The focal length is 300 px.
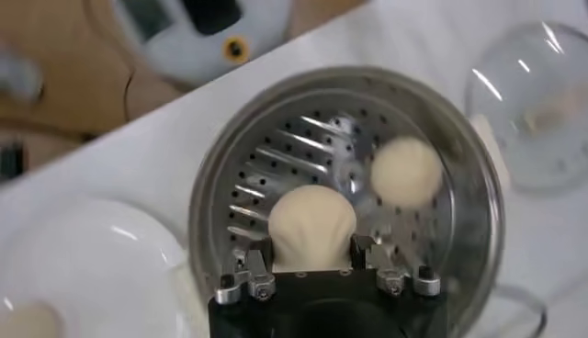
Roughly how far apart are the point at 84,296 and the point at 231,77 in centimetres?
40.3

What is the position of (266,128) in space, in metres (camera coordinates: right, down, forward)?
(-0.032, -0.051, 0.331)

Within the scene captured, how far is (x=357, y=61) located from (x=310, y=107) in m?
0.206

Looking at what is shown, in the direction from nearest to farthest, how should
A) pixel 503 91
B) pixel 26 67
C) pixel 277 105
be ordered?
pixel 277 105
pixel 503 91
pixel 26 67

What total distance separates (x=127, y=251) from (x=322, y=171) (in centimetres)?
33.4

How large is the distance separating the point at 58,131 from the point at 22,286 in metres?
0.856

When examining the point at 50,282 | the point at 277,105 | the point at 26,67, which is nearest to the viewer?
the point at 277,105

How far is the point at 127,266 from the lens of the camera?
46.1cm

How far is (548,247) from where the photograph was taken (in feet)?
1.764

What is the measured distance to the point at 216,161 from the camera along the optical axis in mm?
285

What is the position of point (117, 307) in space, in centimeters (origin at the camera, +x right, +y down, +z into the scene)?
(-27.7, 20.5, 46.3)

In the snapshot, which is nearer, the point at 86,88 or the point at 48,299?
the point at 48,299

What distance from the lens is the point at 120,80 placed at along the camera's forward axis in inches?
43.60

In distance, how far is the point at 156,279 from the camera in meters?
0.464

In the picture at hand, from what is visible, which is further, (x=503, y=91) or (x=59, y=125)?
(x=59, y=125)

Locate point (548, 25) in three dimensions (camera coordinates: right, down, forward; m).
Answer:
(0.431, -0.256, 0.514)

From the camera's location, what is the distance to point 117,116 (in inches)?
43.79

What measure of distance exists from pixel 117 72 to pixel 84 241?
878mm

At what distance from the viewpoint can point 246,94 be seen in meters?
0.476

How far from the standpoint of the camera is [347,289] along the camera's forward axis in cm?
14.9

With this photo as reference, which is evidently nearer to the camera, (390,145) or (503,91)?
(390,145)

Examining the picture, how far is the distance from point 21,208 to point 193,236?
354 mm

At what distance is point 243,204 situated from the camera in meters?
0.337
